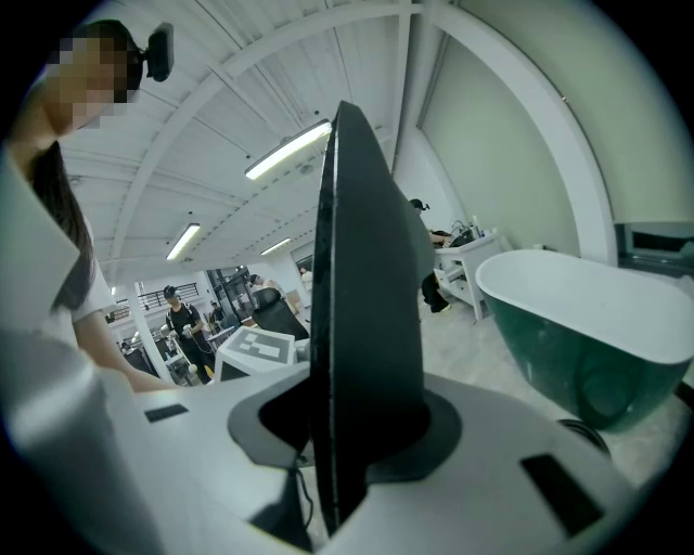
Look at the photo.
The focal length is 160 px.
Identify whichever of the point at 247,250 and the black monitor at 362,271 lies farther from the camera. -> It would be the point at 247,250.
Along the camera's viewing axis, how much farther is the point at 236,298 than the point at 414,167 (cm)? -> Estimated 243 centimetres.
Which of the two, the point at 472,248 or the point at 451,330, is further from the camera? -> The point at 451,330 is the farther one.
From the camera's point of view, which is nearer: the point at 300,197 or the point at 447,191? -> Closer: the point at 447,191
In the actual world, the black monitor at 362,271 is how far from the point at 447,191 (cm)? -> I'd say 250 centimetres.
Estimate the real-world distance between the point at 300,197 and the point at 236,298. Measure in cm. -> Just about 382 centimetres.
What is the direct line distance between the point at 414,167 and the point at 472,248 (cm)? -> Around 186 centimetres, point to point.
